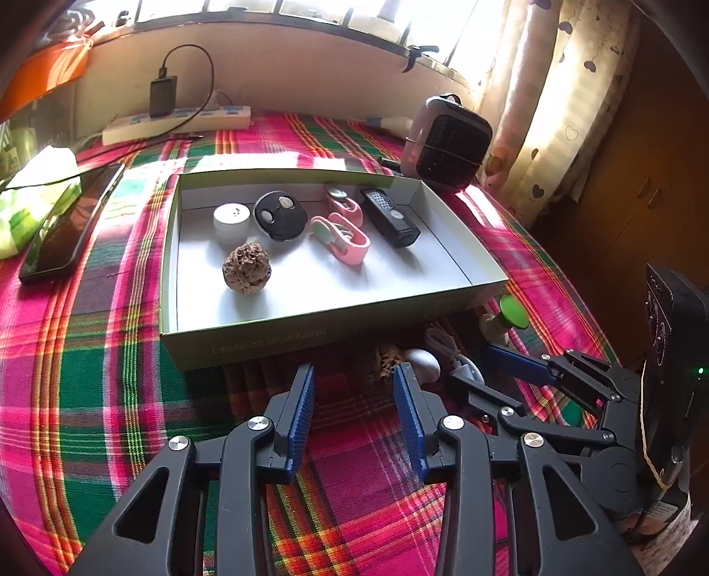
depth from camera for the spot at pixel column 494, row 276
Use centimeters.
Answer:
about 21.5 cm
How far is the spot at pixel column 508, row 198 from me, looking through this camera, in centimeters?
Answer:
about 82.5 cm
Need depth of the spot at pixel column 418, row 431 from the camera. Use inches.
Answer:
about 3.0 in
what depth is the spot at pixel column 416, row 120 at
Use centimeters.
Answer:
about 29.6 cm
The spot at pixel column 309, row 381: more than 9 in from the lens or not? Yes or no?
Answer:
no
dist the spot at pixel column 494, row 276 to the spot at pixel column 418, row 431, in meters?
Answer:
about 0.183 m
